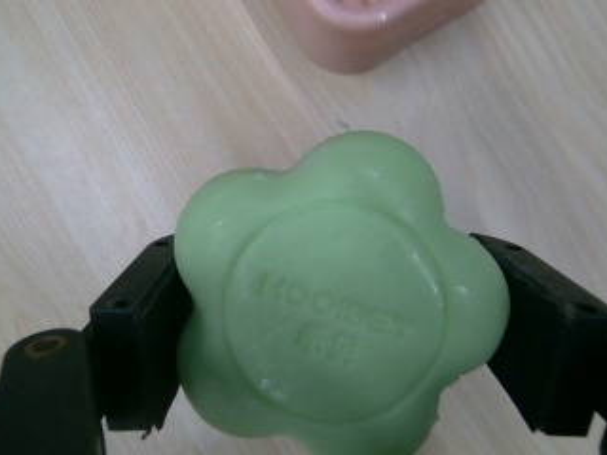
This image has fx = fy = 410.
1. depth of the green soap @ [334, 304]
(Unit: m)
0.062 meters.
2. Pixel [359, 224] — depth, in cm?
6.1 centimeters.
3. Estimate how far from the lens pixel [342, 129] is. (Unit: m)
0.162 meters.
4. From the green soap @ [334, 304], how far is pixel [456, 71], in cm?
13.6 centimeters.
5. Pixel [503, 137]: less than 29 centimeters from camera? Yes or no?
Yes.
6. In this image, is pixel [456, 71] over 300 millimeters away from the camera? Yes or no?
No.
